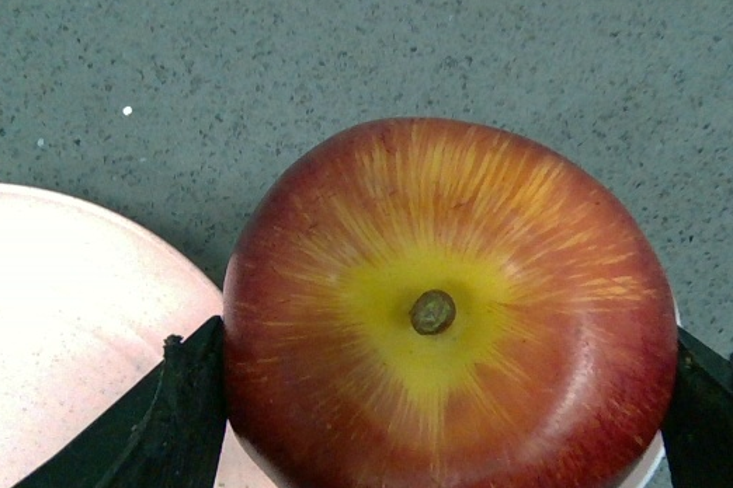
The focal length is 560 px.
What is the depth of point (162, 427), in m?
0.072
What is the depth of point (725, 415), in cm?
7.6
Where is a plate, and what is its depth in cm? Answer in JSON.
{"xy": [62, 299], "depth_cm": 19.1}
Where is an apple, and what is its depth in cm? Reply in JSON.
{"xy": [448, 310], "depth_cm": 8.1}
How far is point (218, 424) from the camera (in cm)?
8.0
